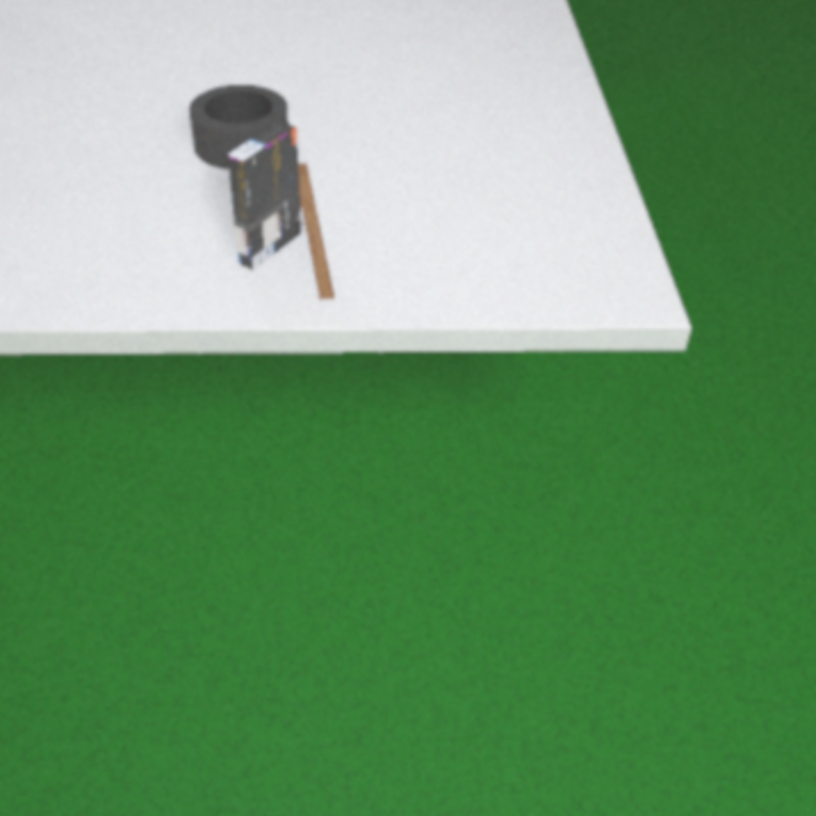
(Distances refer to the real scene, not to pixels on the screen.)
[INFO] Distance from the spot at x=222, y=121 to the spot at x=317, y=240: 9.9 in
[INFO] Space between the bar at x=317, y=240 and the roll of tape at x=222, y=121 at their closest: 0.9 in
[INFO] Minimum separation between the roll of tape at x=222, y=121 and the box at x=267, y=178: 4.8 in
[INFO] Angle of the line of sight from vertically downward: 46 degrees
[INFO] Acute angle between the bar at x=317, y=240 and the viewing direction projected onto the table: 12 degrees
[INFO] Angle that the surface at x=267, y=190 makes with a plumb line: 0 degrees
